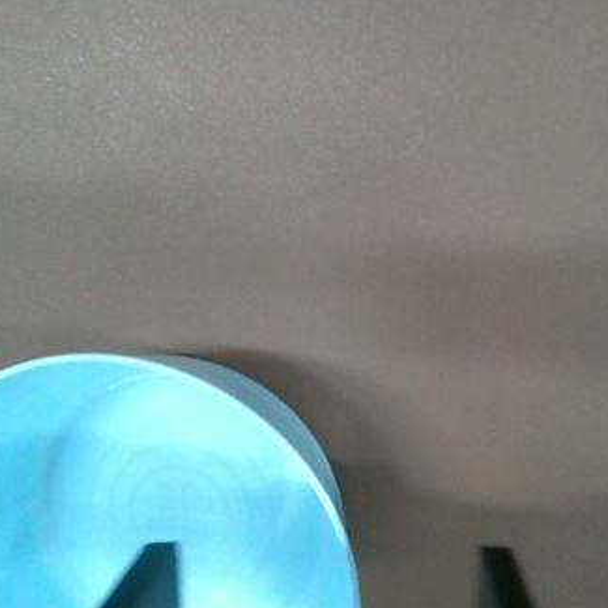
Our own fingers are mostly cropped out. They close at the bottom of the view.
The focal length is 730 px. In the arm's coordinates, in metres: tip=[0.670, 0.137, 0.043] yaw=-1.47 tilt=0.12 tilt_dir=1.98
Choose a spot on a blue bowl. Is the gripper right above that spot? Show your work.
Blue bowl: pixel (66, 463)
Spot straight below the gripper: (358, 501)
Gap right in the image ≈ -0.084 m
Gap up in the image ≈ 0.012 m
Image right, in the arm's axes = (cos(yaw), sin(yaw)) = (cos(-1.47), sin(-1.47)) = (0.101, -0.995)
Image up, in the arm's axes = (-sin(yaw), cos(yaw)) = (0.995, 0.101)
Move = gap right × image right + gap up × image up = -0.084 × (0.101, -0.995) + 0.012 × (0.995, 0.101) = (0.003, 0.085) m
Goal = tip + move = (0.670, 0.137) + (0.003, 0.085) = (0.673, 0.222) m
Length of the move = √(0.003² + 0.085²) = 0.085 m
Lined up (within 0.02 m)? 0.085 ≥ 0.02, so no
